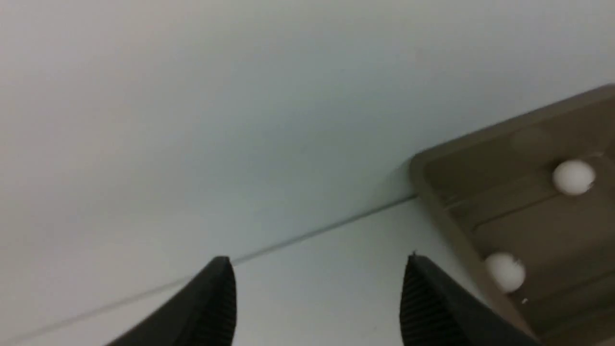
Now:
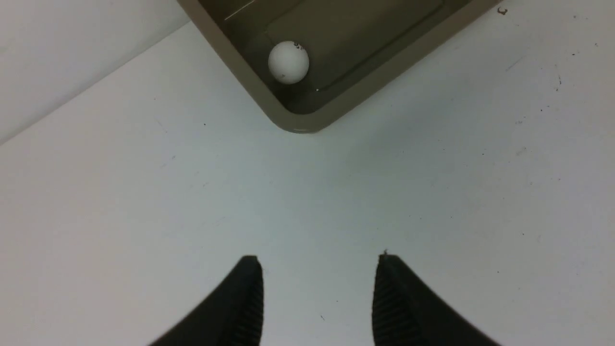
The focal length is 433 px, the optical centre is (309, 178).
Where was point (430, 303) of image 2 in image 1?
on the gripper
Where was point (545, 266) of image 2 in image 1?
out of view
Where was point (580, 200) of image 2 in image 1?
out of view
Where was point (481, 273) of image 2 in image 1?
out of view
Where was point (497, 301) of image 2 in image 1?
out of view
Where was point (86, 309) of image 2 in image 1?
out of view
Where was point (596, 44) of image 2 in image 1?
out of view
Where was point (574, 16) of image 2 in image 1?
out of view
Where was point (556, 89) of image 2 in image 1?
out of view
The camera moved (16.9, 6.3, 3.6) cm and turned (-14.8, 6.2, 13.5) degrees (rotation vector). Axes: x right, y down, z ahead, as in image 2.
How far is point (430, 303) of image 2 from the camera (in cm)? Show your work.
In image 1: it moves with the camera, so can't triangulate
Estimated depth ≈ 8.9 cm
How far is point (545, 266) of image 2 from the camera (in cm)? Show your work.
In image 1: out of view, so can't triangulate
Estimated depth ≈ 37.4 cm
